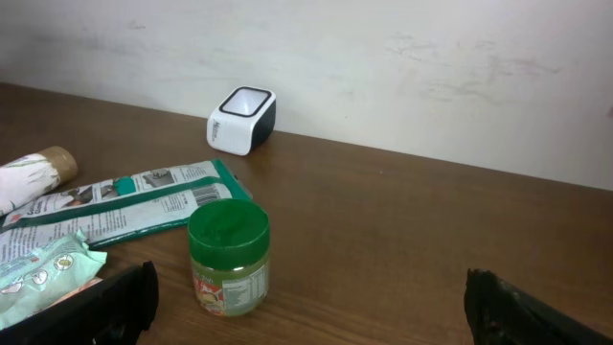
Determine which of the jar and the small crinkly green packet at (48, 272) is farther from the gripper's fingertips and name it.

the small crinkly green packet

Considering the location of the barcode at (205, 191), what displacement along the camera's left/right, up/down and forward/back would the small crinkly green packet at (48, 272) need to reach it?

7.7 cm right / 5.6 cm up / 16.0 cm forward

